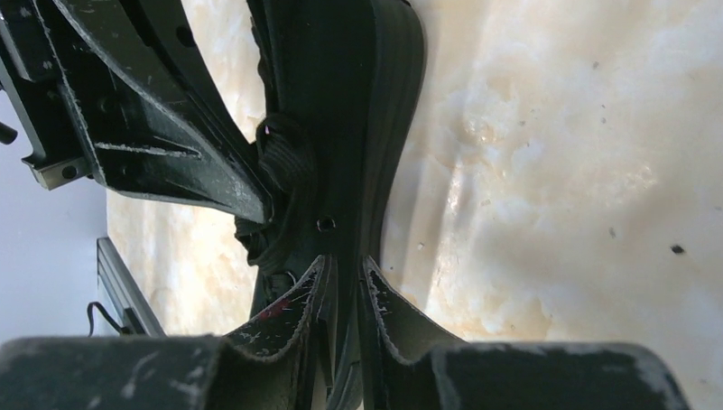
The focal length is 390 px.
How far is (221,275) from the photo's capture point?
0.346 meters

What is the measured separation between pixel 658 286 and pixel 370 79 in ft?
0.392

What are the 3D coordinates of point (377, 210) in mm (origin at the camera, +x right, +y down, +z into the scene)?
(8, 3, 189)

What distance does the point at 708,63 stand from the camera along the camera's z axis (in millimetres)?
108

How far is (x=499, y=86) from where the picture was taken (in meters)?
0.150

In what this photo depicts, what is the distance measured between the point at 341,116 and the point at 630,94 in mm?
97

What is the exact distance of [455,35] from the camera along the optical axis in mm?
162

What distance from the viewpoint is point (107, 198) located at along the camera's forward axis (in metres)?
0.659

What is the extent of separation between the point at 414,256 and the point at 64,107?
0.166m

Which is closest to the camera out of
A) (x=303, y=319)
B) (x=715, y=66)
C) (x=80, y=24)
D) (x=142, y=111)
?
(x=303, y=319)

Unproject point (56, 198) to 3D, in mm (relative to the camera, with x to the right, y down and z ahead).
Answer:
(-521, -12, 650)

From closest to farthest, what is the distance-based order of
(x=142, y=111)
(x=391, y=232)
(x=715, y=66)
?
(x=715, y=66), (x=142, y=111), (x=391, y=232)

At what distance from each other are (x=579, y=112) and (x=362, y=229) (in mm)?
93

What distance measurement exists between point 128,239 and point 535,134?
0.598 metres

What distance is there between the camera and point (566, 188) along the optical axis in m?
0.136

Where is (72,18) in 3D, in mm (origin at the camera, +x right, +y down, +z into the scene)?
(-99, -64, 131)

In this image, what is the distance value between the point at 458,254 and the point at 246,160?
0.097 metres

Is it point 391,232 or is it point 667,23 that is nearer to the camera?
point 667,23

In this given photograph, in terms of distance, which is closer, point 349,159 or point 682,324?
point 682,324

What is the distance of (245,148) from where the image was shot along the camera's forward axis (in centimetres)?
15.9

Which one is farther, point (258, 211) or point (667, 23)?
point (258, 211)

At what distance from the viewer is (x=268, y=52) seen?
0.145 meters

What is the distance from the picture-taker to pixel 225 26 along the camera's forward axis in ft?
0.991
